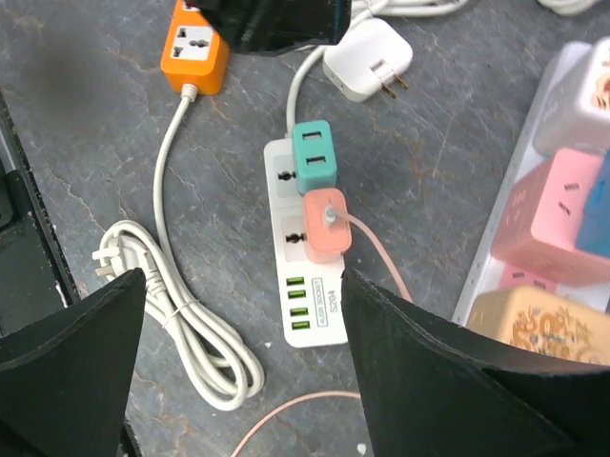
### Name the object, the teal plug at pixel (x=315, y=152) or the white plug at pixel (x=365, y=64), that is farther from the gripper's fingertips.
the white plug

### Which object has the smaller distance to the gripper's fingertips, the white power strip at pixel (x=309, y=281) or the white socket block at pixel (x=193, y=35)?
the white power strip

